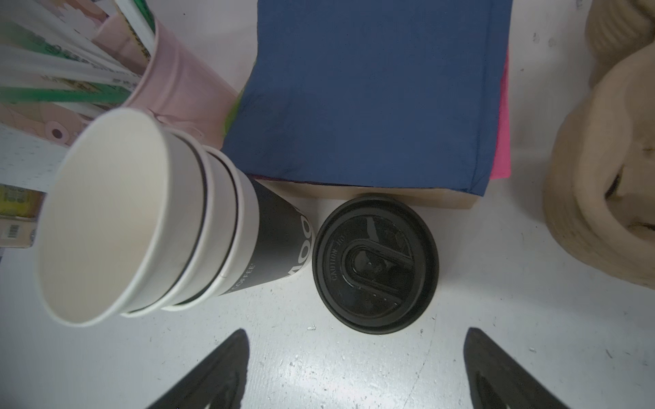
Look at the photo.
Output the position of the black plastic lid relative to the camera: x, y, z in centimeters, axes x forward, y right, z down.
(15.3, 2.5, 3.3)

